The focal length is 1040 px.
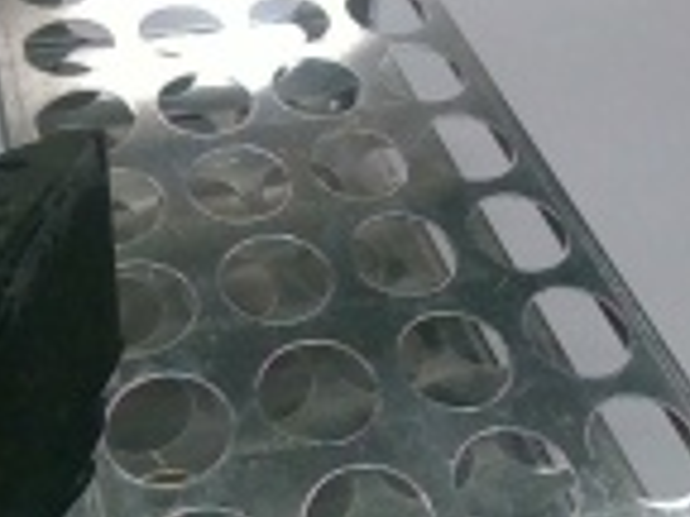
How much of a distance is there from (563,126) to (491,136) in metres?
0.126

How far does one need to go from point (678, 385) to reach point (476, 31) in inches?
8.18

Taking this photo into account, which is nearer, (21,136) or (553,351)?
(553,351)

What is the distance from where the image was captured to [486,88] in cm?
21.9

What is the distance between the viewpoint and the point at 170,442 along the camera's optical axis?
15.5 cm

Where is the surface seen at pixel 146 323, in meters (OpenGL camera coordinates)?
(-0.032, -0.010, -0.169)

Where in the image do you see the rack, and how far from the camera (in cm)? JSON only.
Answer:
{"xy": [352, 303], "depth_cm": 17.6}

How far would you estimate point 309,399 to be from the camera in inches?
6.41

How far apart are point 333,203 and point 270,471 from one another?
56 mm

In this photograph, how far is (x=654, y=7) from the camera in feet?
1.241

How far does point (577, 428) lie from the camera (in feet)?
0.543

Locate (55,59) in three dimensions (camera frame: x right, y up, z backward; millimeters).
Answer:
(-59, 41, -210)

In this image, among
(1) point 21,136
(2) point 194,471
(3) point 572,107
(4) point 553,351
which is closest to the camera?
(2) point 194,471

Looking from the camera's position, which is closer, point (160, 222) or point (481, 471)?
point (481, 471)

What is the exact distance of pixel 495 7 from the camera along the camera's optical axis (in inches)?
14.46

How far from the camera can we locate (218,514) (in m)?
0.149

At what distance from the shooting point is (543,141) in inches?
12.68
